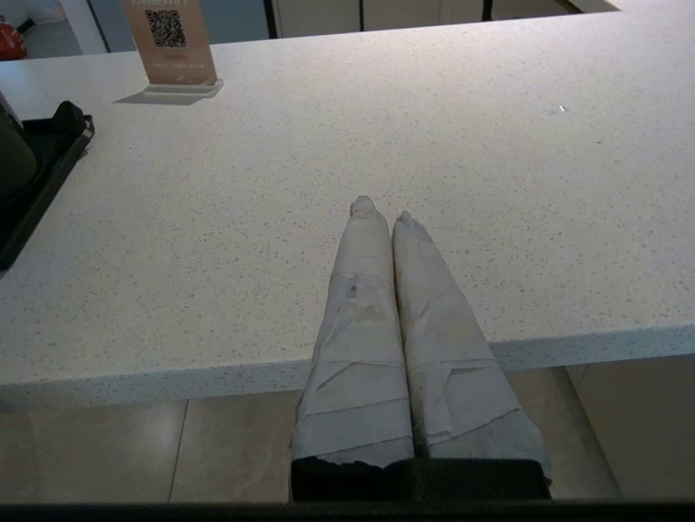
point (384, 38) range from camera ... 704 mm.
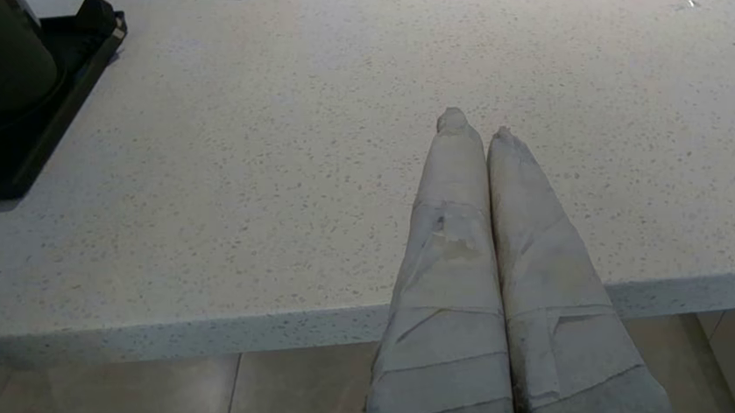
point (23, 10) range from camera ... 460 mm.
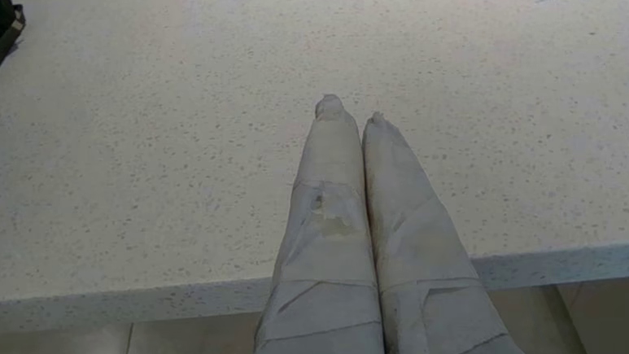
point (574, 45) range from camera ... 462 mm.
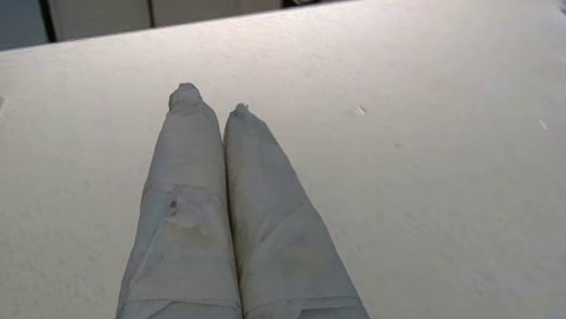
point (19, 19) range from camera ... 1896 mm.
